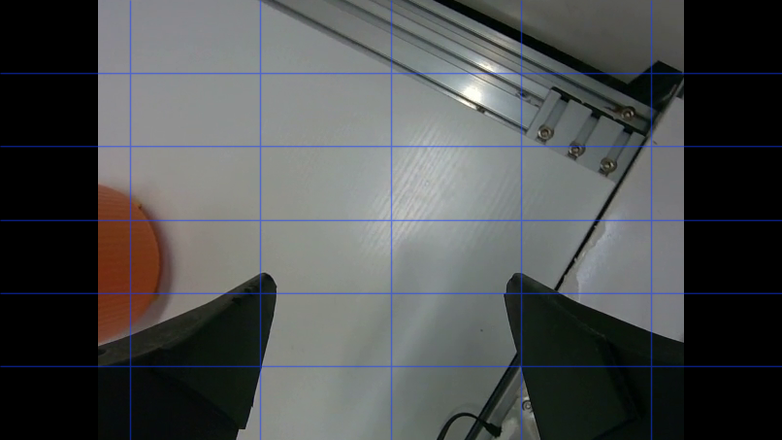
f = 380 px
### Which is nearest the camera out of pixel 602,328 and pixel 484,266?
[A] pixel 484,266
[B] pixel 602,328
B

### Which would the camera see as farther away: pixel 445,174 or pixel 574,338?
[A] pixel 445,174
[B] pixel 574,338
A

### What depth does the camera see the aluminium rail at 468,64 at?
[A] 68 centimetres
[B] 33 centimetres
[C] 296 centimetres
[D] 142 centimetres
B

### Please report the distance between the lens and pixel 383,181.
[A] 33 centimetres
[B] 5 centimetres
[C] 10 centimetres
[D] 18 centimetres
A

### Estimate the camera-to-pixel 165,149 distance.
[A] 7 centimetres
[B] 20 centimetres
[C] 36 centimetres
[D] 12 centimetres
C

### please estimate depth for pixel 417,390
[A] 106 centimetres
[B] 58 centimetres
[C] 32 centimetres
C

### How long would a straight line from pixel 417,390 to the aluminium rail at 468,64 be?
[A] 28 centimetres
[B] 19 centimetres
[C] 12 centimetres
A

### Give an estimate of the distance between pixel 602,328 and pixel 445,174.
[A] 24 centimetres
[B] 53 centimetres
A

